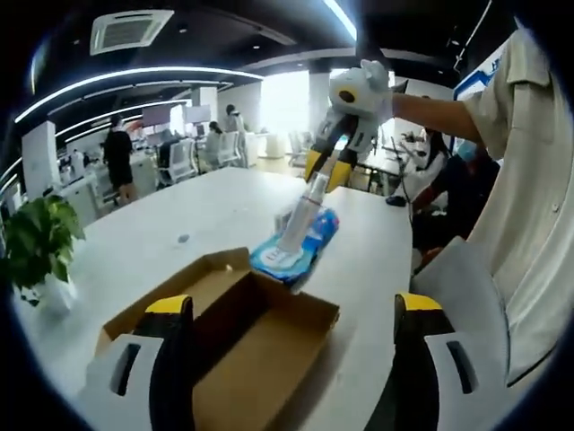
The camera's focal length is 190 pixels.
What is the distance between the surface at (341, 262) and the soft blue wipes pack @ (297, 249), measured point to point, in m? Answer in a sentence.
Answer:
The surface at (341, 262) and the soft blue wipes pack @ (297, 249) sit about 0.217 m from each other.
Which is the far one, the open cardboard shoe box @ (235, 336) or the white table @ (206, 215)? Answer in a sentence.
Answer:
Seen from the camera, of the open cardboard shoe box @ (235, 336) and the white table @ (206, 215) the further one is the white table.
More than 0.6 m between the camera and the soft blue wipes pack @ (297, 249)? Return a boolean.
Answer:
False
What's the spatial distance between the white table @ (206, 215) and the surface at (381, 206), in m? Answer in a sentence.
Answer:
In the real scene, the white table @ (206, 215) and the surface at (381, 206) are separated by 0.685 m, point to point.
